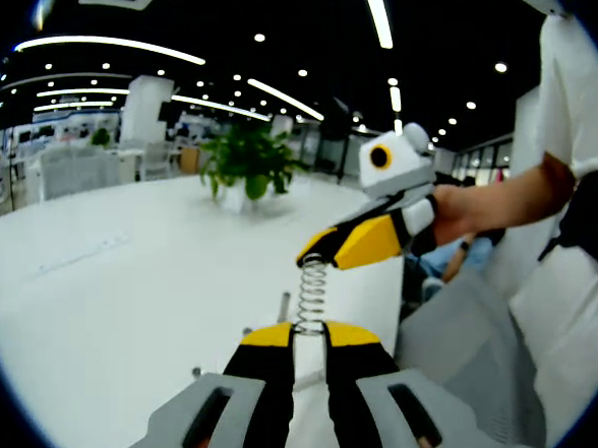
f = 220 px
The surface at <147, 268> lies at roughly 33.5 centimetres from the camera.
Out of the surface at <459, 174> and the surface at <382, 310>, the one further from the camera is the surface at <459, 174>.
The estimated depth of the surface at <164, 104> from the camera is 263.4 centimetres.
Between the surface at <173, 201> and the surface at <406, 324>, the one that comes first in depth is the surface at <406, 324>.
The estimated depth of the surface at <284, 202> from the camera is 95.0 centimetres.
